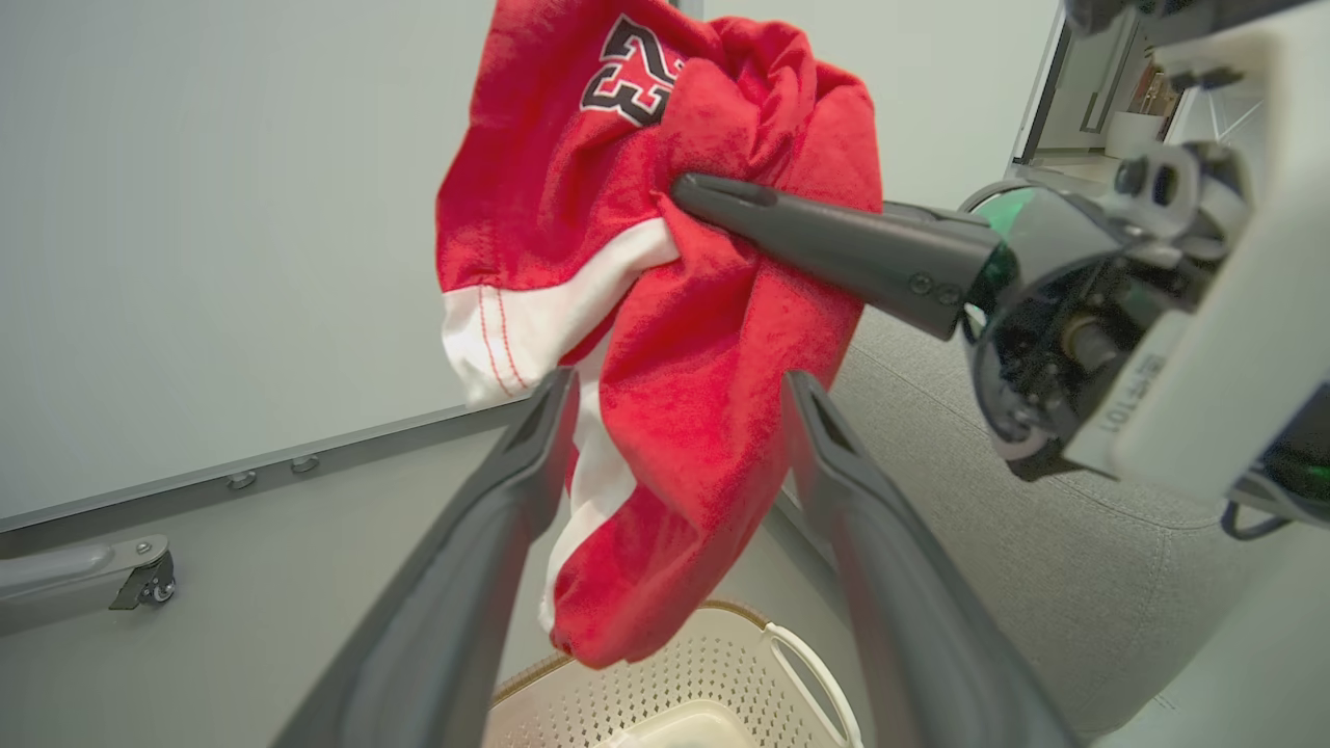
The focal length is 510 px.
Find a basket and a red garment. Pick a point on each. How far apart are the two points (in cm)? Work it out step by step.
Basket: pixel (713, 694), depth ~ 51.6 cm
Red garment: pixel (635, 95), depth ~ 13.6 cm
Offset across the image ~ 42.3 cm
Depth offset = 51.6 - 13.6 = 38.0 cm
Straight-line distance = sqrt(offset across the image**2 + depth offset**2) = sqrt(42.3**2 + 38.0**2) = 56.9 cm
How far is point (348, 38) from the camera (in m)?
0.555
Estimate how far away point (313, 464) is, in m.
0.800
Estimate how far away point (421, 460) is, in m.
0.830
